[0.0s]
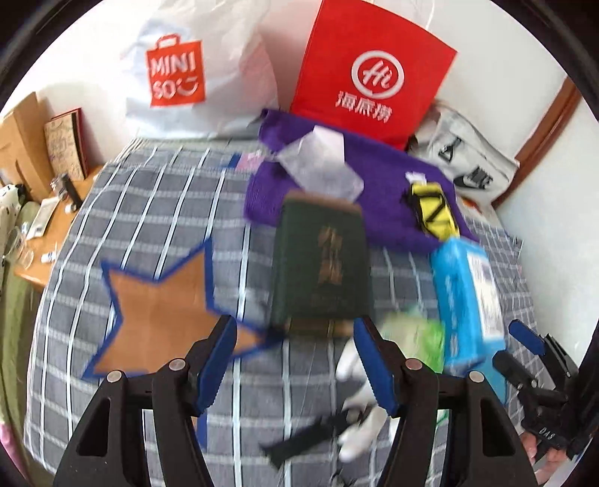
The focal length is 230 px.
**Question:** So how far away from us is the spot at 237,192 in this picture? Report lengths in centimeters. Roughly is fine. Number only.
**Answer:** 26

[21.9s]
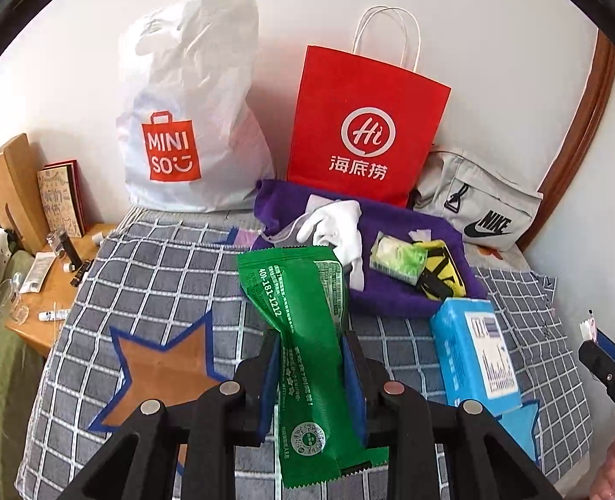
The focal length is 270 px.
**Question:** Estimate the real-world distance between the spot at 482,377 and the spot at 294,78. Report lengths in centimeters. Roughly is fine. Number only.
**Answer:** 53

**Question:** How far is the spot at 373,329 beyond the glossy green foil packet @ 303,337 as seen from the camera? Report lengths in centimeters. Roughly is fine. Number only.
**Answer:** 20

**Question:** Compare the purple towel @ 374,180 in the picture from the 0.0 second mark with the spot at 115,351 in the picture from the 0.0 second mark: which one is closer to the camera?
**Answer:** spot at 115,351 in the picture from the 0.0 second mark

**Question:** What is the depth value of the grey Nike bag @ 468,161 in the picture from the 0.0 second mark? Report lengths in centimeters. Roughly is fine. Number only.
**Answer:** 35

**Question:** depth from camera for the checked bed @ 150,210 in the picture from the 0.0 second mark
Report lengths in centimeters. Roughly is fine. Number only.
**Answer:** 23

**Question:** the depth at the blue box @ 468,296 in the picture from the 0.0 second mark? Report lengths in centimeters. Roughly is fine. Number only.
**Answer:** 21

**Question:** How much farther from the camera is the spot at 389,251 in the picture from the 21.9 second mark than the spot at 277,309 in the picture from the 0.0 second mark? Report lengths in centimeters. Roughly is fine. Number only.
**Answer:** 21

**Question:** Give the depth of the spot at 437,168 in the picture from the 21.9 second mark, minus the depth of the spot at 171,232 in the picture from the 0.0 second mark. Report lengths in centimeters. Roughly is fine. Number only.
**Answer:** 22

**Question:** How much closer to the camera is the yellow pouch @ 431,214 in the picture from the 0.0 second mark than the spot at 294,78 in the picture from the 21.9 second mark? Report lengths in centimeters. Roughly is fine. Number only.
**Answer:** 9

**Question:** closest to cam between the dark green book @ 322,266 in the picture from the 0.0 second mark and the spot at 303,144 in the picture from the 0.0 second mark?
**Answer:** dark green book @ 322,266 in the picture from the 0.0 second mark

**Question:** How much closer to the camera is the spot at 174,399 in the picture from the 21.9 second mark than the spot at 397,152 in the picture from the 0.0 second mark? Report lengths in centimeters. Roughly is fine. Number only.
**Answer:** 16

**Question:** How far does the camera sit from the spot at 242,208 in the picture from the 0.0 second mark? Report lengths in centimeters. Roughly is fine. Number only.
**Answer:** 25

